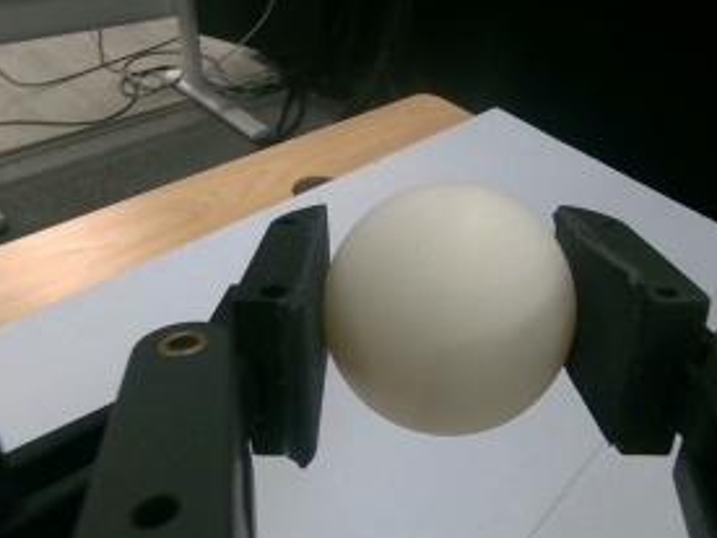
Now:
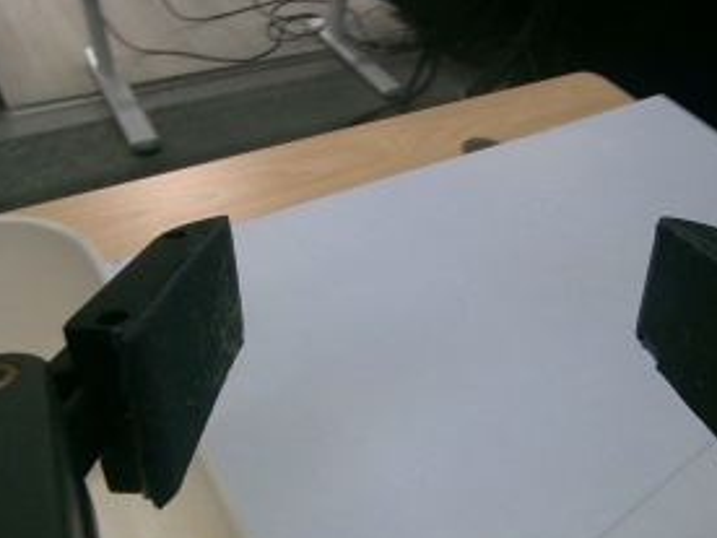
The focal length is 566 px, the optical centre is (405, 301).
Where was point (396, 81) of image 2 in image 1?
[264, 124]
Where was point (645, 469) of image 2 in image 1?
[506, 527]
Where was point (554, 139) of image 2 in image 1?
[388, 167]
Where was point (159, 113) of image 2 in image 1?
[3, 189]
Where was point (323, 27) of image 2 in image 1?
[180, 78]
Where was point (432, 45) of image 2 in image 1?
[297, 83]
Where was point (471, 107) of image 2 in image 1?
[302, 145]
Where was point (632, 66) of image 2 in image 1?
[488, 81]
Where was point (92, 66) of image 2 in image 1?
out of view
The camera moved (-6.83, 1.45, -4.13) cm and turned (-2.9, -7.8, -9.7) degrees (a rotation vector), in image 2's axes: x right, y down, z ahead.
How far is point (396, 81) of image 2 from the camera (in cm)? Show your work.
Match in image 1: (264, 124)
Lens distortion: small
Corrected for the turn = (264, 124) rotated by (2.9, 7.8, 9.7) degrees = (375, 81)
Shift in x = 375 - 396 = -21 px
Pixels from centre = 375 - 405 = -30 px
Depth = (focal length · move right - pixels from centre · move ahead) / shift = (566 · (-6.83) - (-30) · (-4.13)) / (-21) = (-3865.78 - 123.9) / (-21) = -3989.68 / (-21) = 190.0 cm
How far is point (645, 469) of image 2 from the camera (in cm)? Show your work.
Match in image 1: (506, 527)
Lens distortion: small
Corrected for the turn = (506, 527) rotated by (2.9, 7.8, 9.7) degrees = (547, 521)
Shift in x = 547 - 645 = -98 px
Pixels from centre = 547 - 405 = 142 px
Depth = (focal length · move right - pixels from centre · move ahead) / shift = (566 · (-6.83) - 142 · (-4.13)) / (-98) = (-3865.78 - (-586.46)) / (-98) = -3279.32 / (-98) = 33.5 cm
